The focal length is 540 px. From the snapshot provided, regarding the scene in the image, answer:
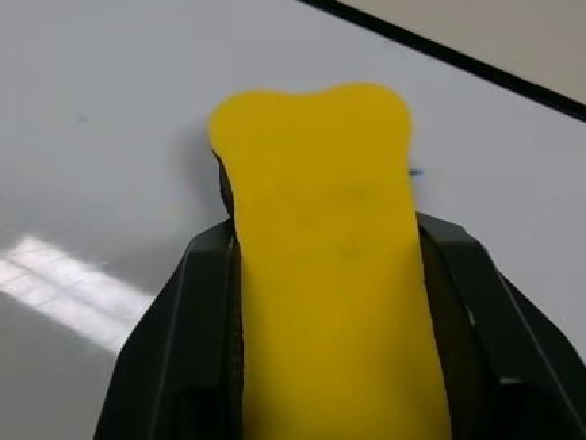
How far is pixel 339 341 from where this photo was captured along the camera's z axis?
0.08 m

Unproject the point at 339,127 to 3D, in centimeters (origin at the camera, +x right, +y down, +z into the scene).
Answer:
(0.8, -1.6, 9.5)

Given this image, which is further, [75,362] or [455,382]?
[75,362]

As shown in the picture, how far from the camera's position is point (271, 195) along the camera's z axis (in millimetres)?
90

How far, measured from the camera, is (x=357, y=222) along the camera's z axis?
88 millimetres

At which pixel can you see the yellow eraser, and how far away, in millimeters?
(333, 284), 84 millimeters

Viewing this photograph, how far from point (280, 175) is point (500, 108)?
5.8 centimetres

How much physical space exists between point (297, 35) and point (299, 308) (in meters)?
0.07

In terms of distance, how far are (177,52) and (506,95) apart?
7.4 cm

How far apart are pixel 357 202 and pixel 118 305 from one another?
51 mm

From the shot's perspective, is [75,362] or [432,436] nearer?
[432,436]

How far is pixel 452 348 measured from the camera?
0.243 feet

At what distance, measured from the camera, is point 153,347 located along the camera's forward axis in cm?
6.6

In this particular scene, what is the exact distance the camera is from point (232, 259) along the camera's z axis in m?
0.08

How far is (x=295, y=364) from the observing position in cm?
7.9

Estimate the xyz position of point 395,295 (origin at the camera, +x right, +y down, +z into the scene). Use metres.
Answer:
(0.016, 0.012, 0.083)

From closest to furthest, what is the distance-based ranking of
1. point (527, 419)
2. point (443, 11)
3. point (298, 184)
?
point (527, 419)
point (298, 184)
point (443, 11)

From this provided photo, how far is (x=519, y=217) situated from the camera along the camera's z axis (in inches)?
4.48
